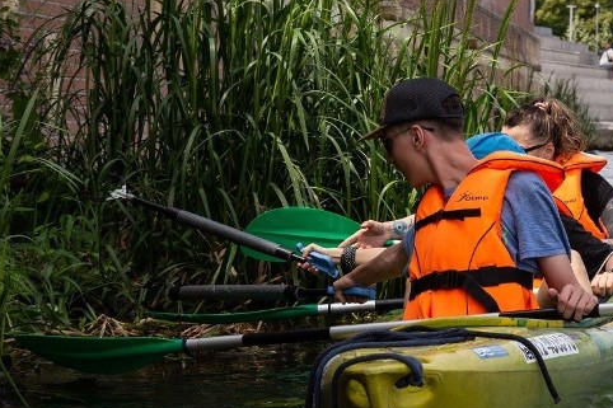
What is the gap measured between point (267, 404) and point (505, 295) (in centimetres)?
138

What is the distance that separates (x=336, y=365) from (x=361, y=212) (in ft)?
10.6

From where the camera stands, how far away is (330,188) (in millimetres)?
7202

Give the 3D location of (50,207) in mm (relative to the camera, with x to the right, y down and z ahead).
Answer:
(-1134, 18, 6812)

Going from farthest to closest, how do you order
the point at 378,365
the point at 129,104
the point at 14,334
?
1. the point at 129,104
2. the point at 14,334
3. the point at 378,365

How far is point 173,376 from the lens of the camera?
21.4ft

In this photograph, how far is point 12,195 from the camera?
7095mm

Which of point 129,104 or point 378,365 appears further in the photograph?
point 129,104

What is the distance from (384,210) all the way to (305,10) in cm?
102

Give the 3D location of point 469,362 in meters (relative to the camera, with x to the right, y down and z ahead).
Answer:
(0.46, 0.45, 4.26)

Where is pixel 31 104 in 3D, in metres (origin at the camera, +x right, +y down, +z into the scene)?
(-0.95, -0.34, 5.34)

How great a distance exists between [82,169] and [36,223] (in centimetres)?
31

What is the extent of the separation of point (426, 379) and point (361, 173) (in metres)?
3.22

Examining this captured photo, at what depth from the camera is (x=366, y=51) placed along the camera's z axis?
23.9 feet

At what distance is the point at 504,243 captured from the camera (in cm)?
484

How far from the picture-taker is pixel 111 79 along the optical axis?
676 cm

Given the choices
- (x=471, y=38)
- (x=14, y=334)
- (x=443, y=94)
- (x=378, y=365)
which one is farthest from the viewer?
(x=471, y=38)

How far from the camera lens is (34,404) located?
577cm

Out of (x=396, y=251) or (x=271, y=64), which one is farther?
(x=271, y=64)

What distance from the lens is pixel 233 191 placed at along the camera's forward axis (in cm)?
682

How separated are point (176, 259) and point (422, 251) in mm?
2172

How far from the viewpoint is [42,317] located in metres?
6.33

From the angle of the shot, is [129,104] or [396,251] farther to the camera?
[129,104]
